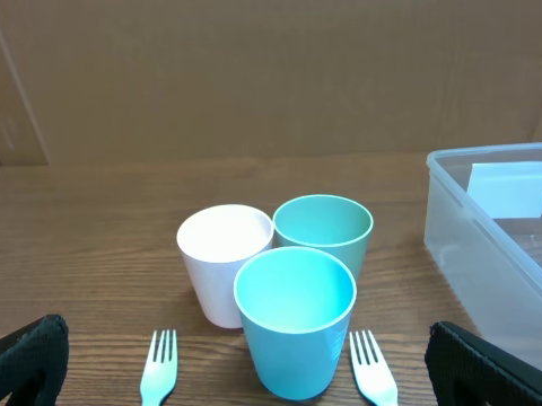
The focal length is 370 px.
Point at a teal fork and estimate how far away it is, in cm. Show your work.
Location: (160, 368)
Opposite edges: (146, 365), (177, 372)
Apparent span = √((177 - 146)² + (372 - 365)²) = 32 px
True span ≈ 2.5 cm
Depth = focal length · true span / apparent span = 370 · 2.5 / 32 = 28.9 cm
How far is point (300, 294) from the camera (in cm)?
27.2
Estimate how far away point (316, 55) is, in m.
0.53
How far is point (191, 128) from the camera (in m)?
0.60
